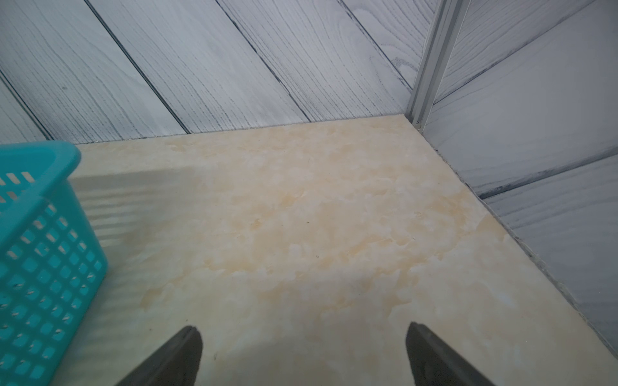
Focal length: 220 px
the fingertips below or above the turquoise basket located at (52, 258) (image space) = Below.
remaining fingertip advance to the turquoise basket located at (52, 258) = 0.051 metres.
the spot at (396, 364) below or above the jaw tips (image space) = Below.
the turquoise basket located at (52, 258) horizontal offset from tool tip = Left 0.172 metres.
